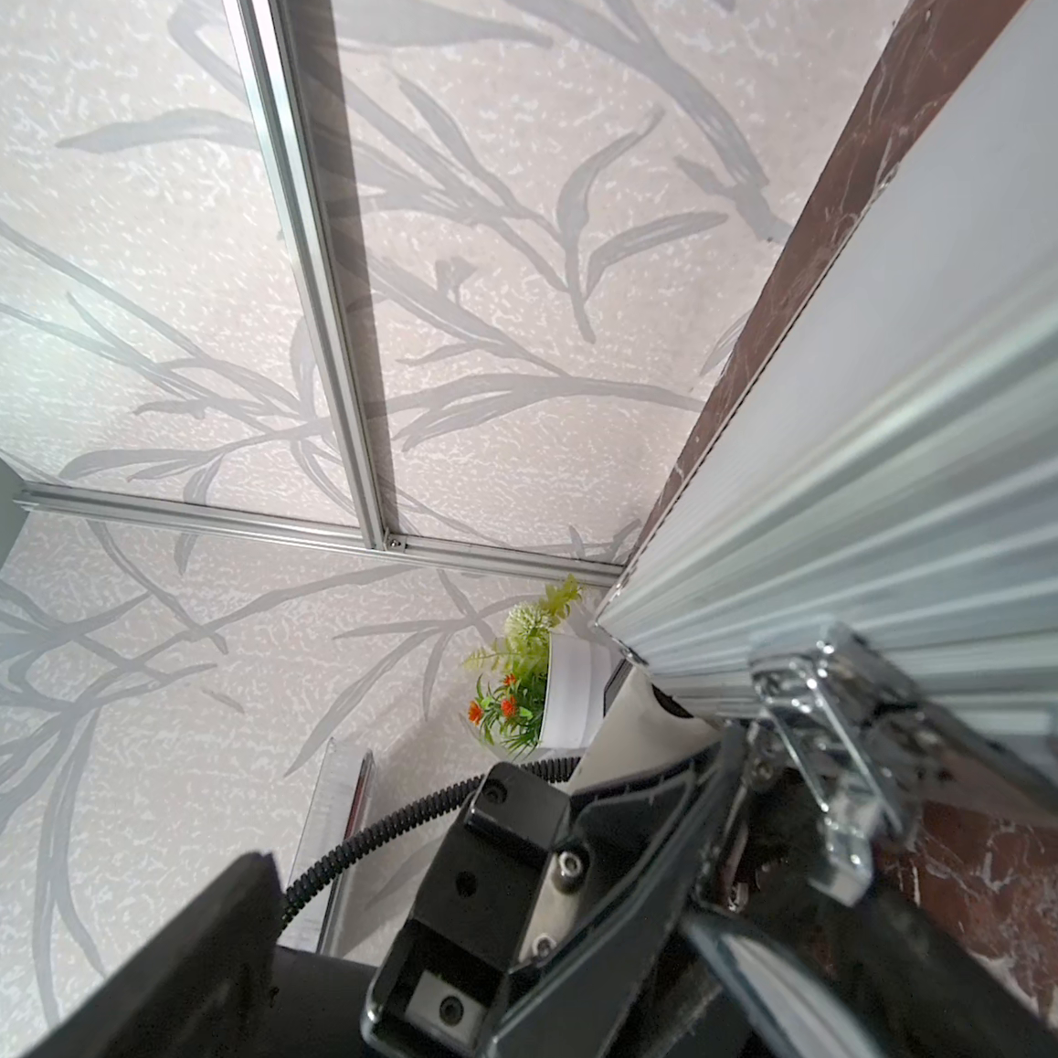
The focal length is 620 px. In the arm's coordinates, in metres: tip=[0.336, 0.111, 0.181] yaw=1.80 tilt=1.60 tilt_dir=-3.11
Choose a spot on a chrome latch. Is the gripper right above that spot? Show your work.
Chrome latch: at (836, 738)
Spot straight below the gripper: (759, 913)
Gap right in the picture ≈ 0.027 m
Gap up in the picture ≈ 0.003 m
Picture right, in the arm's axes = (cos(yaw), sin(yaw)) = (cos(1.80), sin(1.80)) = (-0.227, 0.974)
Picture up, in the arm's axes = (-sin(yaw), cos(yaw)) = (-0.974, -0.227)
Move = gap right * picture right + gap up * picture up = 0.027 * (-0.227, 0.974) + 0.003 * (-0.974, -0.227) = (-0.009, 0.026) m
New position = tip + move = (0.336, 0.111) + (-0.009, 0.026) = (0.327, 0.137) m
Distance to move = sqrt((-0.009)^2 + 0.026^2) = 0.028 m
Lined up (within 0.02 m)? 0.028 >= 0.02, so no
